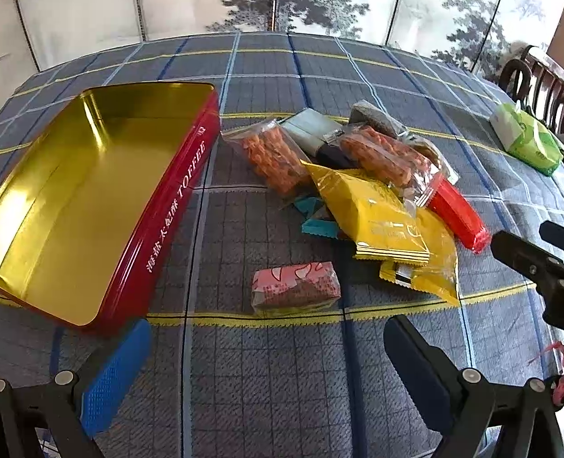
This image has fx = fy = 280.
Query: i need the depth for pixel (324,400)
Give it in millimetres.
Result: ~140 millimetres.
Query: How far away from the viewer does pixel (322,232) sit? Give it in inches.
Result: ~7.2 inches.
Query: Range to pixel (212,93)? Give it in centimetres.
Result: ~22.2 centimetres.
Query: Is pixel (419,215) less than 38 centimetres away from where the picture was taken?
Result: Yes.
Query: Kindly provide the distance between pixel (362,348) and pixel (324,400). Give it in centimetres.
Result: ~4.1 centimetres.
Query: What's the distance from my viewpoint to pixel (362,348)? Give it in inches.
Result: ~6.3 inches.
